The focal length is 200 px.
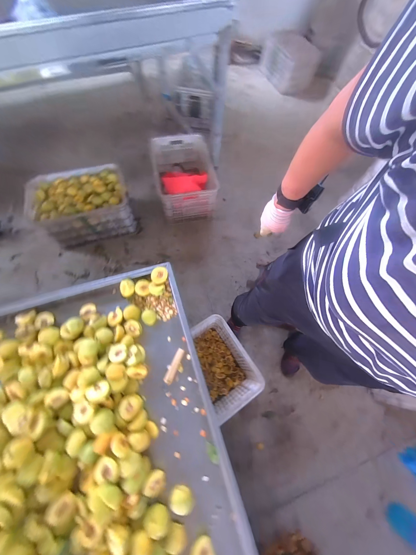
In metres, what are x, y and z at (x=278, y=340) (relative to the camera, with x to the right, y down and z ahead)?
(0.392, 0.351, 1.115)

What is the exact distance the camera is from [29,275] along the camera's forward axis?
1.27 metres

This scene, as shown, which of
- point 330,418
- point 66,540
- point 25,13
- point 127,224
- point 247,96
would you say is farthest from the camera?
point 247,96

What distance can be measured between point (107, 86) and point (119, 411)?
275.7 cm

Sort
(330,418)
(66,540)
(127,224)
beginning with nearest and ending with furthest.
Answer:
(66,540), (330,418), (127,224)

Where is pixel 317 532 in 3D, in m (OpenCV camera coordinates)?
(0.472, 1.102, 0.862)

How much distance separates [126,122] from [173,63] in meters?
0.61

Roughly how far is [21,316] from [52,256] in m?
0.79

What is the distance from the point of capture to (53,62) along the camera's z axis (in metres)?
0.76

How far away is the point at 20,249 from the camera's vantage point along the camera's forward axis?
1.34 m

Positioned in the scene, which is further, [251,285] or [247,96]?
[247,96]

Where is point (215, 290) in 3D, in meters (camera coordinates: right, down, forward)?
(0.049, 0.078, 1.238)

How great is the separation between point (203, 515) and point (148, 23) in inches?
63.02

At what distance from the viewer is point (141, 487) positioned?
0.55m

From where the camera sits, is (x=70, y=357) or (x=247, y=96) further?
(x=247, y=96)

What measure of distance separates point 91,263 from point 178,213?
2.106 feet

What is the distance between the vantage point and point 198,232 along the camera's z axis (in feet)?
4.50

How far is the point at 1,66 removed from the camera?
2.369 feet

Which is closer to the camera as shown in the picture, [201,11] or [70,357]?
[70,357]

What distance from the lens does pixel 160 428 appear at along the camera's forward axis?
62.9 cm

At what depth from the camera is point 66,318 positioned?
757 mm

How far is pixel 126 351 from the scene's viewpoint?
2.190ft

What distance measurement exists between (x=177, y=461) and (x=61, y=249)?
1.40 meters
